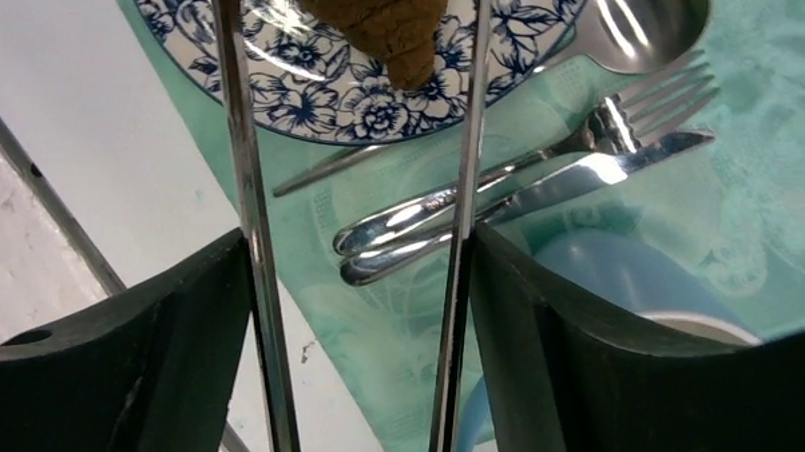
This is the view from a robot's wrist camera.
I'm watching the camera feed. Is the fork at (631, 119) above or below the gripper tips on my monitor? In the photo, the fork at (631, 119) is above the gripper tips.
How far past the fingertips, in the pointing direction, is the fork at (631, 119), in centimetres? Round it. The fork at (631, 119) is 8 centimetres ahead.
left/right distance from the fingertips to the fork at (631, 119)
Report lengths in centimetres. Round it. Best guess: 12 centimetres right.
